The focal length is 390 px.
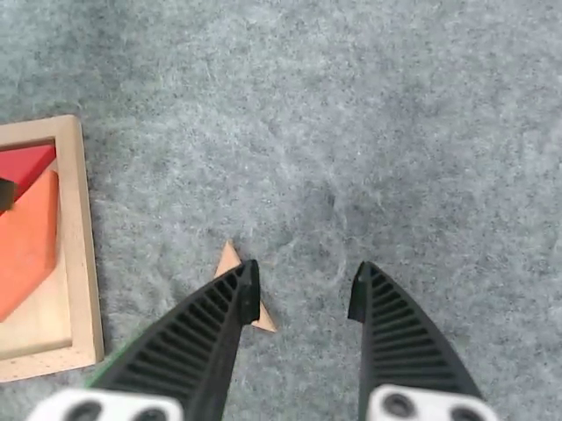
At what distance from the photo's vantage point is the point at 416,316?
9.9cm

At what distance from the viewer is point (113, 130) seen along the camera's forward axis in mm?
207

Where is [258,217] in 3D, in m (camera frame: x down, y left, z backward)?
(0.003, 0.016, -0.200)

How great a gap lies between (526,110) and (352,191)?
0.106 metres

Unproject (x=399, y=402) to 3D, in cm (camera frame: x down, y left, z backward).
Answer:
(3.6, -2.0, -7.4)

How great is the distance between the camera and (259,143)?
0.681 ft

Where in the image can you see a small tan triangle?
(229, 261)

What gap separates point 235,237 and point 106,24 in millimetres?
139

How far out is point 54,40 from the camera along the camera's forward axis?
0.709 ft

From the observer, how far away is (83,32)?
0.713 feet

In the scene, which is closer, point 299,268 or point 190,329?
point 190,329

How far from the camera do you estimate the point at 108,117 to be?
0.208 m

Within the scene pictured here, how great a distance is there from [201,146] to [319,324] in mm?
108

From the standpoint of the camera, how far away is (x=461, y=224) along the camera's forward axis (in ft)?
0.664

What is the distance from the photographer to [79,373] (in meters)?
0.184

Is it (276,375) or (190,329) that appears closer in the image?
(190,329)

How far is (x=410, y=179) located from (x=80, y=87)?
0.181 metres
